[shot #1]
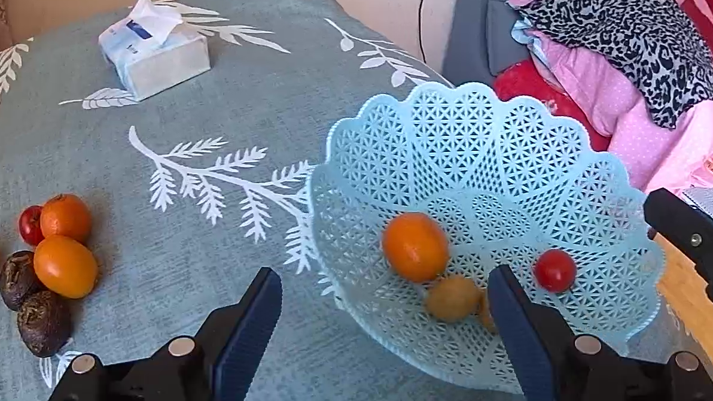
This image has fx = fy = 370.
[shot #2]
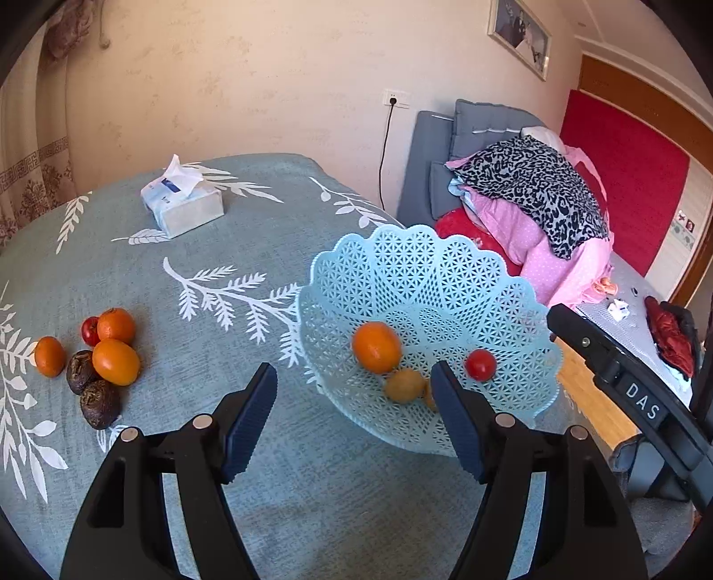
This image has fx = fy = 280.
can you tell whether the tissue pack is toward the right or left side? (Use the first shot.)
left
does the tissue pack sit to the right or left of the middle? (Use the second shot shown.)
left
